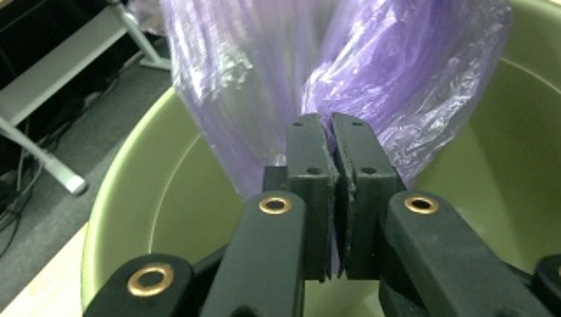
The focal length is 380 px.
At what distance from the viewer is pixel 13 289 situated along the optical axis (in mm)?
1388

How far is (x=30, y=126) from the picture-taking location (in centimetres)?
185.9

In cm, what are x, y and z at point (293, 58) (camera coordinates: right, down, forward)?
(0.5, -3.7, 13.9)

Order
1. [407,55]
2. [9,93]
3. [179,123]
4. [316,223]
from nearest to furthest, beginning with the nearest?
[316,223]
[407,55]
[179,123]
[9,93]

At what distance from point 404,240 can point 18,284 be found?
1.690 m

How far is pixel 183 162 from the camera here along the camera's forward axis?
215 millimetres

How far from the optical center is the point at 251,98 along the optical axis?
0.456 feet

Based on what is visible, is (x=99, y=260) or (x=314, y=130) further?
(x=99, y=260)

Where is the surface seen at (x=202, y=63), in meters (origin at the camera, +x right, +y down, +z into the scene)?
(-0.029, -0.035, 0.141)

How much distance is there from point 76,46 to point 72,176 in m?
0.639

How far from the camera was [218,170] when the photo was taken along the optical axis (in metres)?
0.228

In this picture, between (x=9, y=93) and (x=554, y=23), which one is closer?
(x=554, y=23)

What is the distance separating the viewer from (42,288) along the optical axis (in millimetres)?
434

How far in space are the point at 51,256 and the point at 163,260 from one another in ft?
5.332

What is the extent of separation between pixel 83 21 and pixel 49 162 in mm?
702

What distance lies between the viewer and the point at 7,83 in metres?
1.721

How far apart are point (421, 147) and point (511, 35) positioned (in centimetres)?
8.0

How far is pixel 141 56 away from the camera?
7.141 feet

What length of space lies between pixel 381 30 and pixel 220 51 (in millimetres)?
59

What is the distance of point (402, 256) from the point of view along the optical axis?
0.069m

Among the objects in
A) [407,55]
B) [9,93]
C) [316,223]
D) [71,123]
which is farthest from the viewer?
[71,123]

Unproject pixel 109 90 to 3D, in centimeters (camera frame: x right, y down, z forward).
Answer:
(-94.1, -37.9, 211.6)

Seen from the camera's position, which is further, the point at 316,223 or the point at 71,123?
the point at 71,123
